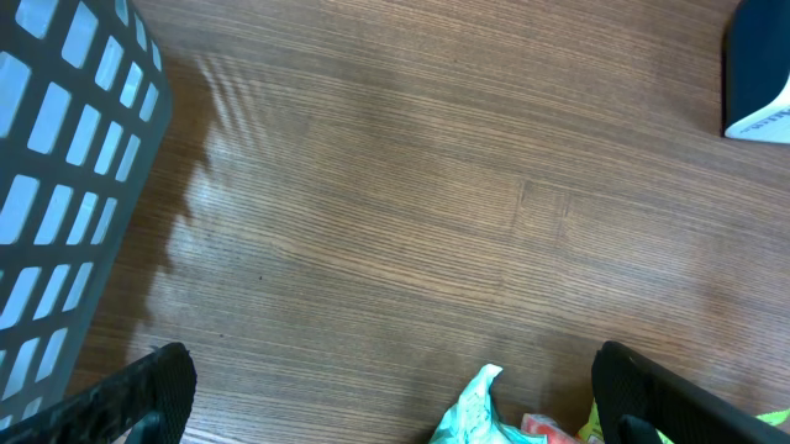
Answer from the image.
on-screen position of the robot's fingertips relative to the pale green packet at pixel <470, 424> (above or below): above
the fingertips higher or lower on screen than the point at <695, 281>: lower
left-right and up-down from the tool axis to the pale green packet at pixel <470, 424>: 0.047 m right; 0.152 m down
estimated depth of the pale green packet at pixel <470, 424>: 0.251 m
